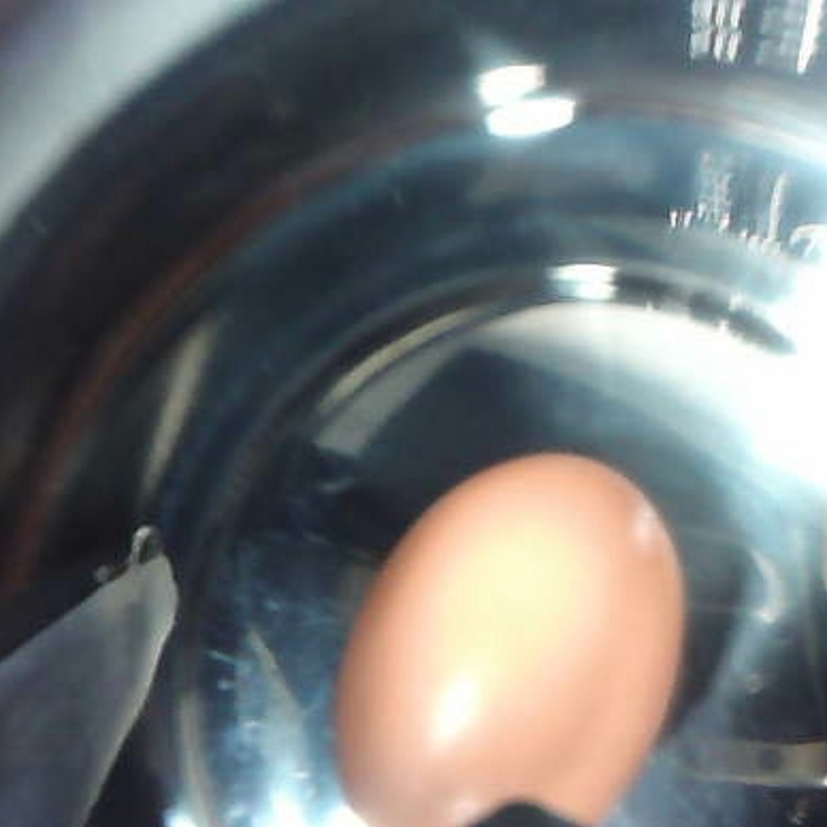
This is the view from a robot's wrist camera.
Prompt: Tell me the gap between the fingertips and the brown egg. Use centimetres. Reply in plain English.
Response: Straight-line range from the fingertips to the brown egg: 2.2 cm.

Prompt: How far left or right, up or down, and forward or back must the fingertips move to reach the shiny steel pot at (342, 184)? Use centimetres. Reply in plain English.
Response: The move that takes the tool tip to the shiny steel pot, in its own frame, is 2.8 cm left, 4.3 cm up and 4.7 cm forward.

